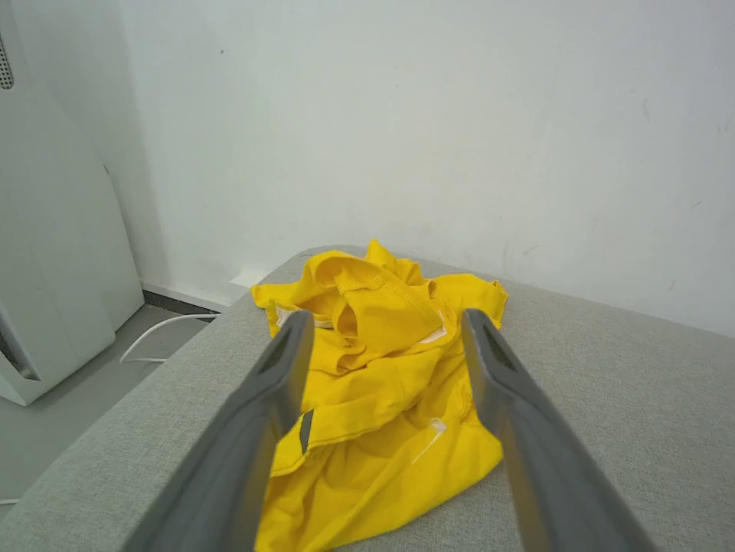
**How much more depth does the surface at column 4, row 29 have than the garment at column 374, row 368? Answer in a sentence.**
Seen from the camera, the surface at column 4, row 29 lies further off than the garment at column 374, row 368 by about 300 mm.

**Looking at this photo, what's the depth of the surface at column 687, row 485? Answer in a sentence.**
The camera depth at the surface at column 687, row 485 is 225 mm.

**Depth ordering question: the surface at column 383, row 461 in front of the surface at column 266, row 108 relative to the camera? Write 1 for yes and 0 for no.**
1

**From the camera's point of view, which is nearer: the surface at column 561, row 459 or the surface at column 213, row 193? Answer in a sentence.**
Looking at the surface at column 561, row 459 and the surface at column 213, row 193, what sits nearer the lens is the surface at column 561, row 459.

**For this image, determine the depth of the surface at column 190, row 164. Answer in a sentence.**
The surface at column 190, row 164 is at a depth of 795 mm.

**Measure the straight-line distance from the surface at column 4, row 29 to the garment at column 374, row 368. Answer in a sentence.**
Measured in 3D, the distance from the surface at column 4, row 29 to the garment at column 374, row 368 is 726 mm.

